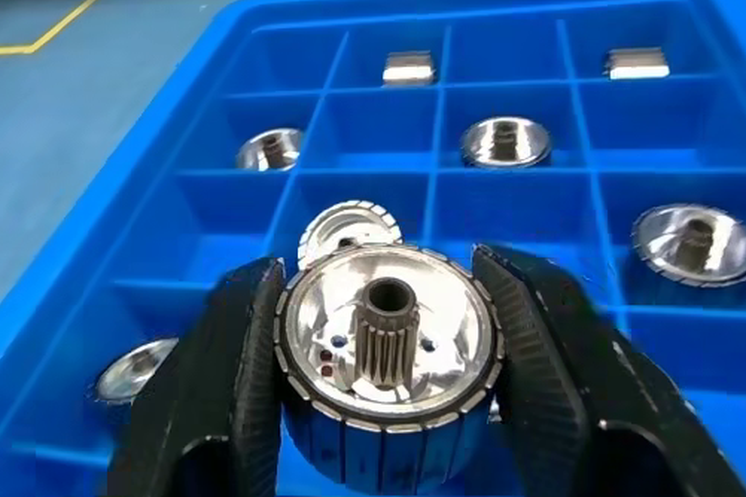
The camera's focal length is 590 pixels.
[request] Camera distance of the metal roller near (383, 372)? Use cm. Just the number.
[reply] 8.1
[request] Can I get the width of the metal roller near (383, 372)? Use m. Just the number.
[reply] 0.031
